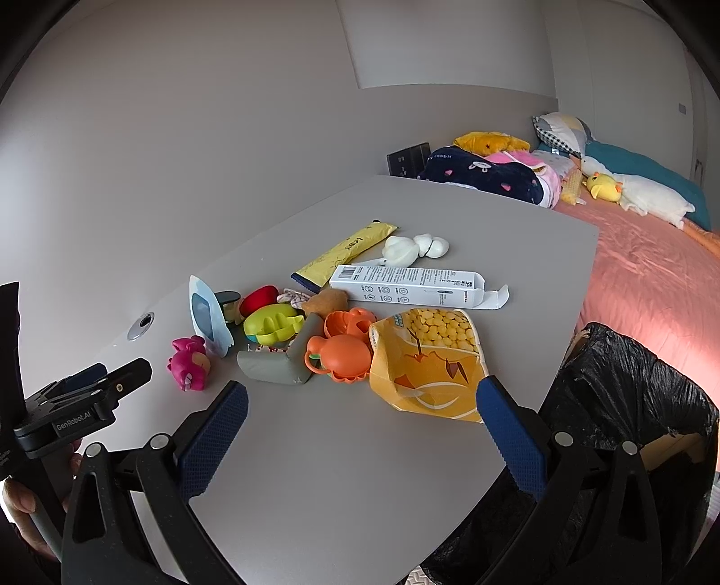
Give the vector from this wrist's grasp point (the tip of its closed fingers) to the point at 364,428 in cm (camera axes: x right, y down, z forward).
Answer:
(0.1, 5.0, 5.1)

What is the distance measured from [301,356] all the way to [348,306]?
8.7cm

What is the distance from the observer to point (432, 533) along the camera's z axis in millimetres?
117

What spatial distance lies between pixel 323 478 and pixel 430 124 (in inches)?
32.55

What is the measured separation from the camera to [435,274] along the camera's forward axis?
0.816ft

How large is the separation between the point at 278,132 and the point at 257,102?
2.91 inches

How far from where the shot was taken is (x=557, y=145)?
1.171 m

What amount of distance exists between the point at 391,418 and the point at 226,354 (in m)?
0.182

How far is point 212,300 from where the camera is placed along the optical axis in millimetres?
233

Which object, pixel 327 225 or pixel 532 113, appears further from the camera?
pixel 532 113

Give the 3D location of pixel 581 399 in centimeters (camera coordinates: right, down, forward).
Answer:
(33.5, 14.5, 30.3)

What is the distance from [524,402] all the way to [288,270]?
30.8 centimetres

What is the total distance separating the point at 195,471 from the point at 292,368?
0.463 feet

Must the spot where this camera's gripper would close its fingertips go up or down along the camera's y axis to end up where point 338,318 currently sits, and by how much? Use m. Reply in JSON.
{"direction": "up", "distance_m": 0.024}

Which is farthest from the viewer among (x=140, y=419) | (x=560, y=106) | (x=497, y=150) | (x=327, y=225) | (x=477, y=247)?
(x=560, y=106)

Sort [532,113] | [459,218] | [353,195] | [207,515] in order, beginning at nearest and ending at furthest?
1. [207,515]
2. [459,218]
3. [353,195]
4. [532,113]

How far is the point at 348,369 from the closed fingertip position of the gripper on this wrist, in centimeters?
6.8

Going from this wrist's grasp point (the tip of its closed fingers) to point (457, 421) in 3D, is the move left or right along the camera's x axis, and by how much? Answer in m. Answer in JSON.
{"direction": "right", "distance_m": 0.065}

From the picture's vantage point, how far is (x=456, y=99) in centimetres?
67.5

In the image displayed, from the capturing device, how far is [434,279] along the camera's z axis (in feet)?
0.799

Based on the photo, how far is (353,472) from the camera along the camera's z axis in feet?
0.513

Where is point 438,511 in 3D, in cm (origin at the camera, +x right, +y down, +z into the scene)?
(4.6, 12.4, 12.6)

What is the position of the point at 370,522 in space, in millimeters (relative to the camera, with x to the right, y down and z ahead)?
(5, 132, 129)

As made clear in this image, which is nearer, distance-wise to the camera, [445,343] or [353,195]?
[445,343]

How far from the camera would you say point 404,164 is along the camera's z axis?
640 mm

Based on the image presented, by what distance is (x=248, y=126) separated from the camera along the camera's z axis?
1.216 feet

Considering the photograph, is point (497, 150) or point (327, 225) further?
point (497, 150)
